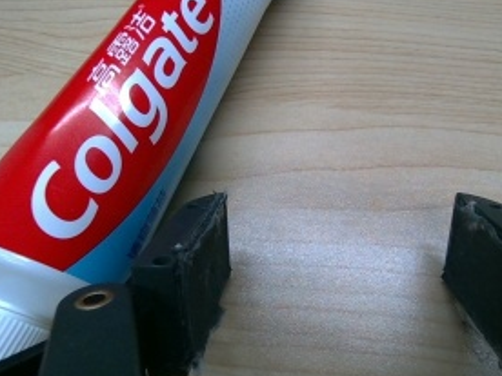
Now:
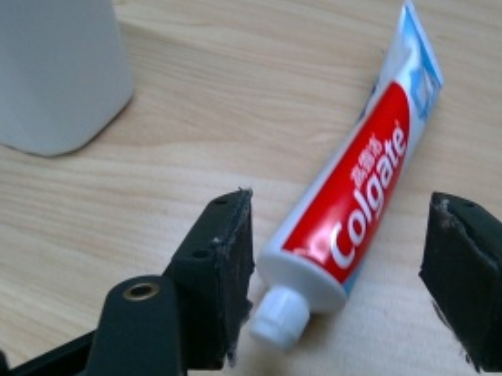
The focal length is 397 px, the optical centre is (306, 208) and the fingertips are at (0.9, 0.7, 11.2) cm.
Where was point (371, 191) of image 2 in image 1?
[132, 97]
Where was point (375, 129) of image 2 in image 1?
[147, 1]
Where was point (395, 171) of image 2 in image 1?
[193, 59]
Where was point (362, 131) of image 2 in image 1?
[129, 12]
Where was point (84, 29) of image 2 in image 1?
out of view
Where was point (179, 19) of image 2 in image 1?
out of view
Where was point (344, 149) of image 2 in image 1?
[100, 43]
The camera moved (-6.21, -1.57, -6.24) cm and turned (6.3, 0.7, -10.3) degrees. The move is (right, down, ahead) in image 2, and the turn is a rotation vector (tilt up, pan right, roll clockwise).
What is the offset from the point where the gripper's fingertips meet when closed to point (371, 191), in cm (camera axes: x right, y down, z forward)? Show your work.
Match in image 1: (132, 97)
Lens distortion: small
Corrected for the turn = (132, 97) rotated by (-6.3, -0.7, 10.3) degrees = (150, 113)
Disparity in x = 150 - 371 = -221 px
Pixels from centre = 150 - 306 = -156 px
Depth = (focal length * move right - pixels from centre * move ahead) / disparity = (397 * (-6.21) - (-156) * (-6.24)) / (-221) = (-2465.37 - 973.44) / (-221) = -3438.81 / (-221) = 15.6 cm
Right of the camera = (x - centre x) * depth / focal length = (371 - 306) * 15.6 / 397 = 2.6 cm
Down from the camera = (y - centre y) * depth / focal length = (191 - 208) * 15.6 / 397 = -0.7 cm
Offset = (right, down, depth) - fingertips = (2.6, -0.7, 15.6) - (0.9, 0.7, 11.2) = (1.7, -1.4, 4.4) cm
Between the fingers? no
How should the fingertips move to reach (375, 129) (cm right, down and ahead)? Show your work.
Match in image 1: (147, 1)
Lens distortion: small
Corrected for the turn = (147, 1) rotated by (-6.3, -0.7, 10.3) degrees = (184, 29)
Disparity in x = 184 - 375 = -191 px
Pixels from centre = 184 - 306 = -122 px
Depth = (focal length * move right - pixels from centre * move ahead) / disparity = (397 * (-6.21) - (-122) * (-6.24)) / (-191) = (-2465.37 - 761.28) / (-191) = -3226.65 / (-191) = 16.9 cm
Right of the camera = (x - centre x) * depth / focal length = (375 - 306) * 16.9 / 397 = 2.9 cm
Down from the camera = (y - centre y) * depth / focal length = (129 - 208) * 16.9 / 397 = -3.4 cm
Offset = (right, down, depth) - fingertips = (2.9, -3.4, 16.9) - (0.9, 0.7, 11.2) = (2.0, -4.1, 5.7) cm
Between the fingers? no
